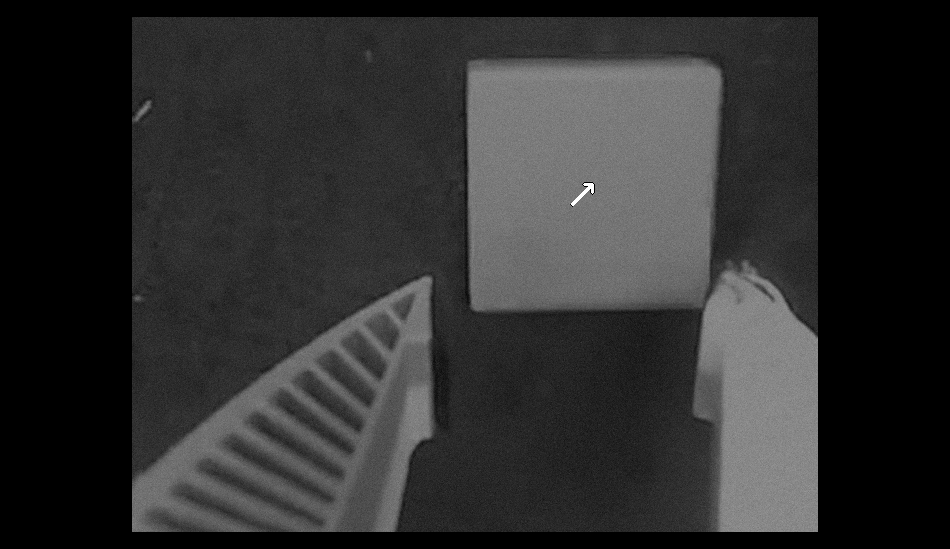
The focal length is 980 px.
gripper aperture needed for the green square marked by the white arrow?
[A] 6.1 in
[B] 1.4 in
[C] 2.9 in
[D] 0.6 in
[B] 1.4 in
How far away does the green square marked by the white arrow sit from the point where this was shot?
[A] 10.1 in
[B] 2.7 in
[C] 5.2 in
[C] 5.2 in
